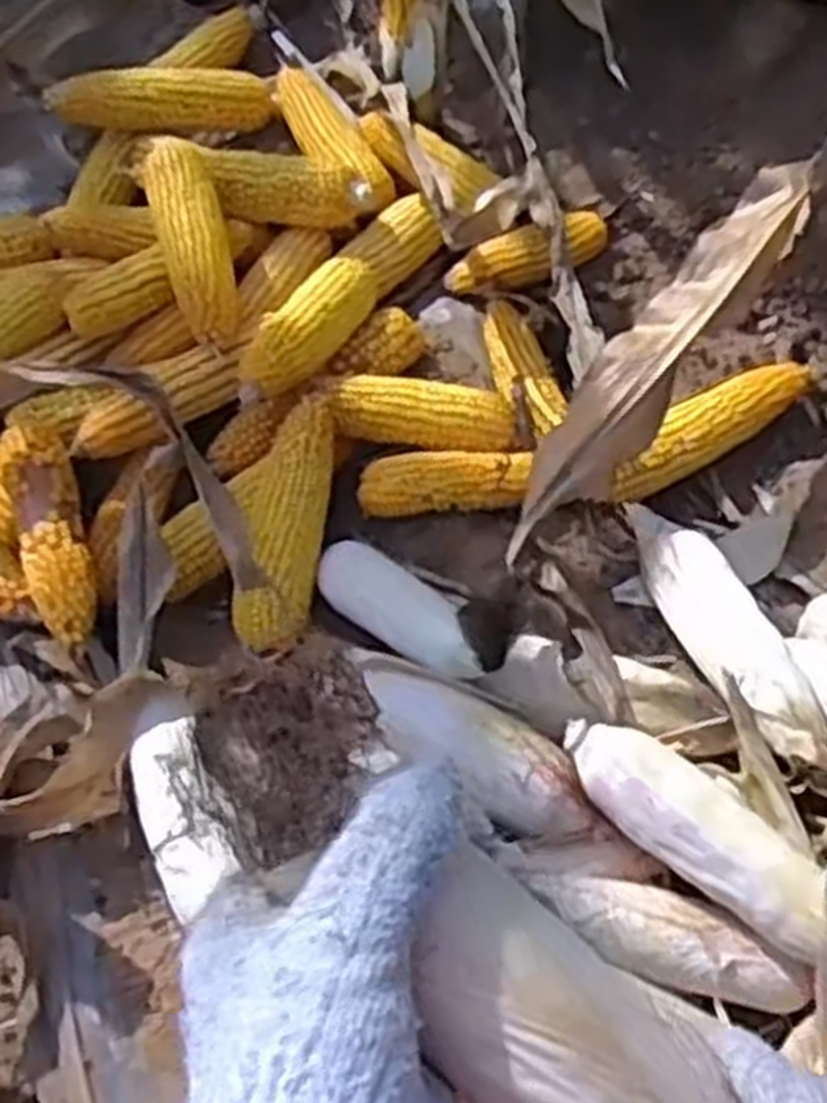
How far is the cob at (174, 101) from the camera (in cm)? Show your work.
Edge pixels: (42, 99), (278, 105)
Physical size ~ 20.8 cm
Size in the image = sqrt((278 - 42)**2 + (105 - 99)**2) = 236 px
Focal length ~ 1140 px
Depth = focal length * physical size / size in the image = 1140 * 20.8 / 236 = 100.5 cm
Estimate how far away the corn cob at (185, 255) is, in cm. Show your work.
Edge pixels: (164, 136), (226, 347)
Physical size ~ 17.3 cm
Size in the image = sqrt((226 - 164)**2 + (347 - 136)**2) = 220 px
Depth = focal length * physical size / size in the image = 1140 * 17.3 / 220 = 89.6 cm
